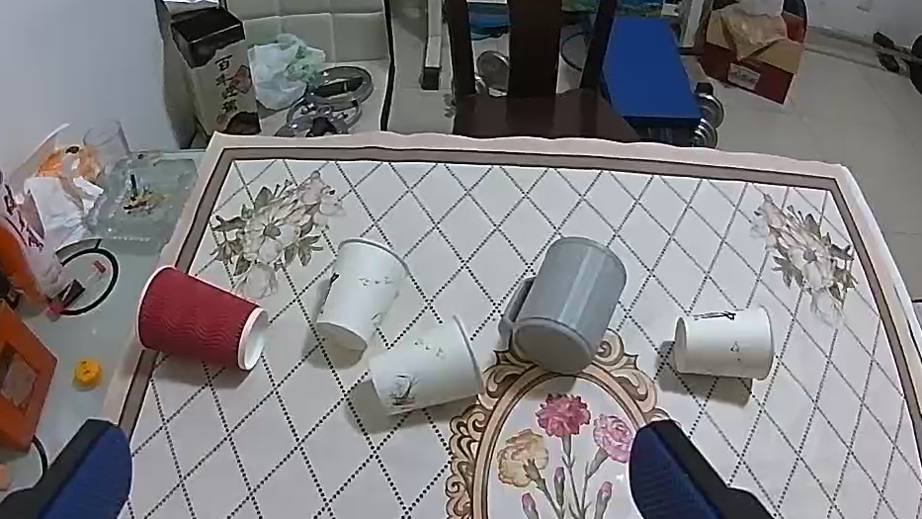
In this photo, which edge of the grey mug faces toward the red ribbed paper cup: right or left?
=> left
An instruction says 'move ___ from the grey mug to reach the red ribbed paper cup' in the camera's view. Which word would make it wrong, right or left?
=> right
